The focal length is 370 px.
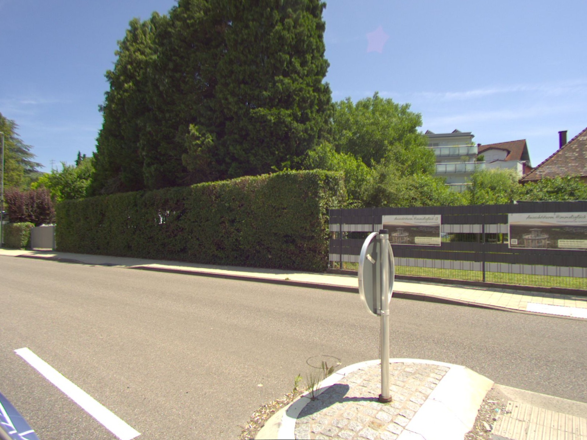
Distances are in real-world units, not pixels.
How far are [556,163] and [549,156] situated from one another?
0.77 metres

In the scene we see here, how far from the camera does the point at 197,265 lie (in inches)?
505

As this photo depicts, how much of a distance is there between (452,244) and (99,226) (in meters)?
15.6

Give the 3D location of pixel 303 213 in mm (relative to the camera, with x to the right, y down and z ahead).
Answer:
(270, -168, 10303)

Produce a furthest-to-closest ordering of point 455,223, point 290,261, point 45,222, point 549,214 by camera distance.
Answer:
point 45,222 → point 290,261 → point 455,223 → point 549,214

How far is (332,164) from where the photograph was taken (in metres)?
12.0

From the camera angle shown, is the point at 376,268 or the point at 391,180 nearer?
the point at 376,268

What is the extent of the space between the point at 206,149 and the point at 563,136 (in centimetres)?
3213

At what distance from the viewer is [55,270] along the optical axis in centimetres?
1256

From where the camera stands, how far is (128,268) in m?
12.8

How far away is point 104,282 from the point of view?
968 centimetres

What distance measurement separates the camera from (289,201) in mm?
10664

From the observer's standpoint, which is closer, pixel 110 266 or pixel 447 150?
pixel 110 266

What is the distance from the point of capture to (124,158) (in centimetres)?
1693

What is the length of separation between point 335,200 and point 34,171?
6166cm

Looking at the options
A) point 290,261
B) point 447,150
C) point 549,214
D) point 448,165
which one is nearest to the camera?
point 549,214

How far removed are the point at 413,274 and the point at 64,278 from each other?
976cm

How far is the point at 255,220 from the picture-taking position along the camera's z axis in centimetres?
1147

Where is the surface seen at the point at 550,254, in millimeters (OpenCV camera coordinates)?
(5014, 660, 7240)

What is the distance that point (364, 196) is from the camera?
12496mm

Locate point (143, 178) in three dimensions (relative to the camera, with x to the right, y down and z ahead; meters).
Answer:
(-6.83, -1.86, 16.54)

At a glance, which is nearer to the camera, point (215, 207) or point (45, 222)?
point (215, 207)

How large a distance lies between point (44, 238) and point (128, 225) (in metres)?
11.4
